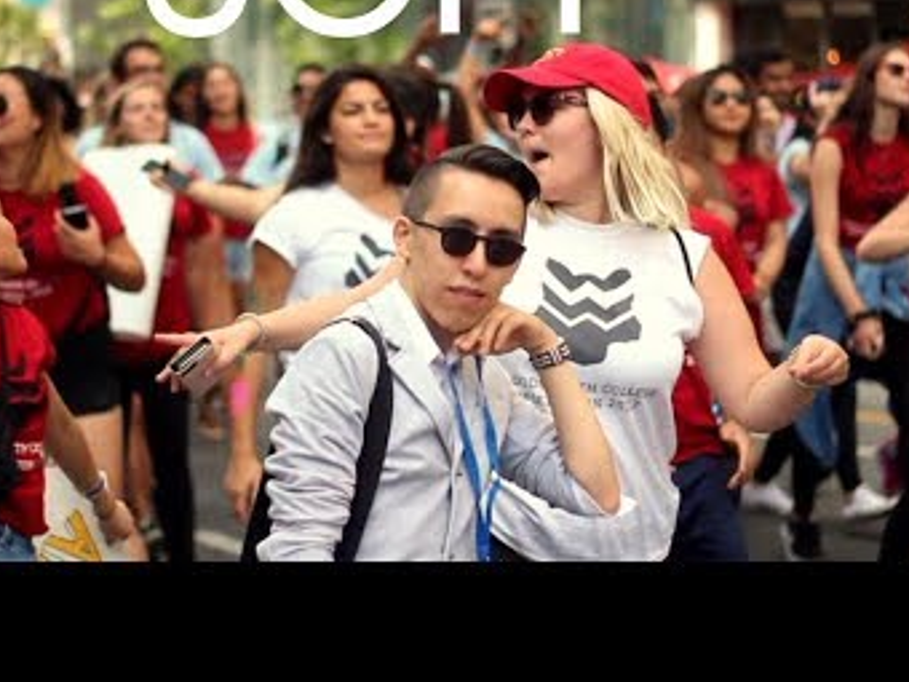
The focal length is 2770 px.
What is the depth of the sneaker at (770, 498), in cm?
1087.5
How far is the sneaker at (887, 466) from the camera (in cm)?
1078.9
